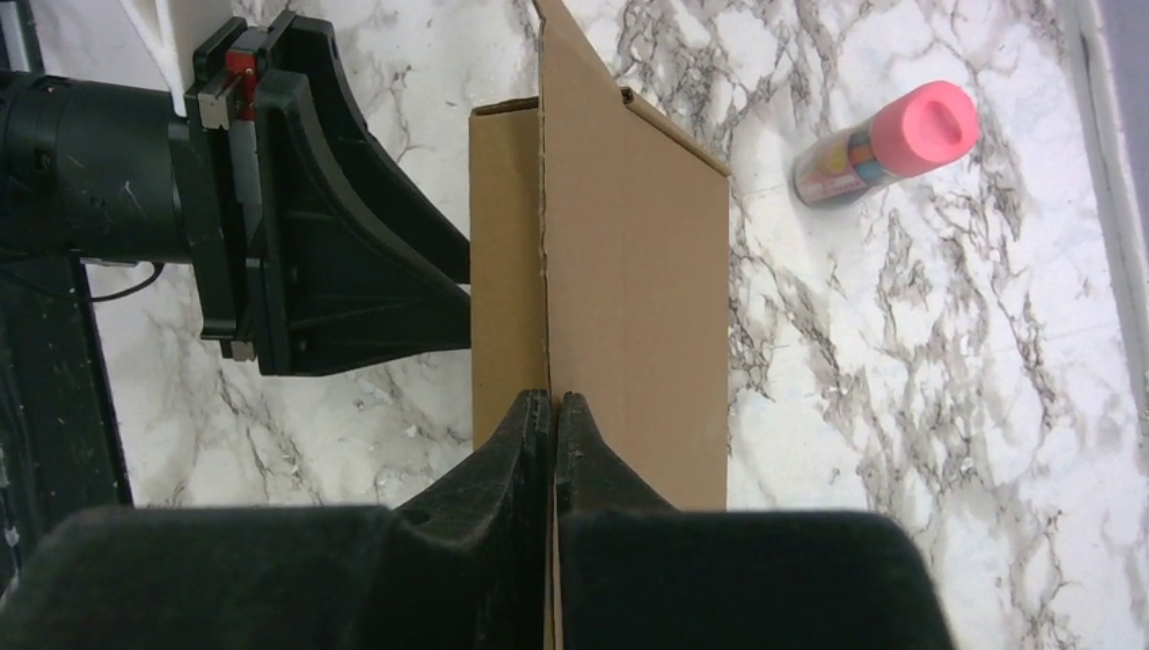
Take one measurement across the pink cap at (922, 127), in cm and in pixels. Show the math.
Real span ~ 4.0 cm
Opposite edges: (906, 95), (942, 166)
Span in pixels = sqrt((942 - 906)**2 + (166 - 95)**2) = 80 px
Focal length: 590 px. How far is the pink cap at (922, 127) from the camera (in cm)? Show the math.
Depth = focal length * real span / span in pixels = 590 * 4.0 / 80 = 29.5 cm
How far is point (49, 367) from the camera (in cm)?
35.7
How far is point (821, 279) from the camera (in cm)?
41.4
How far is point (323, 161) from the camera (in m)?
0.171
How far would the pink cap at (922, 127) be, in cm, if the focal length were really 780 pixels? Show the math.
Depth = focal length * real span / span in pixels = 780 * 4.0 / 80 = 39.0 cm
